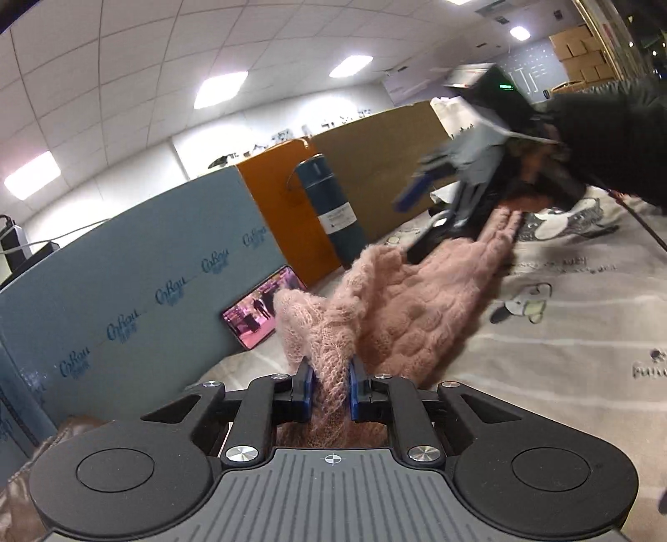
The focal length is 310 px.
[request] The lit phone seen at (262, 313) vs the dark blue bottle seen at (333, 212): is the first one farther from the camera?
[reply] no
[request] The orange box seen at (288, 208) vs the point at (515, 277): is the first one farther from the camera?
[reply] yes
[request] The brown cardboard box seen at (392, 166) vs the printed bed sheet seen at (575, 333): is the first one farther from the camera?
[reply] yes
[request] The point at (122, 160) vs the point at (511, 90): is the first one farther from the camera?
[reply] yes
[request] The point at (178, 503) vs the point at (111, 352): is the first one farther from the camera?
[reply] no
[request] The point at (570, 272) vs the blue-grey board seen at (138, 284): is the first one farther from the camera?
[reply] no
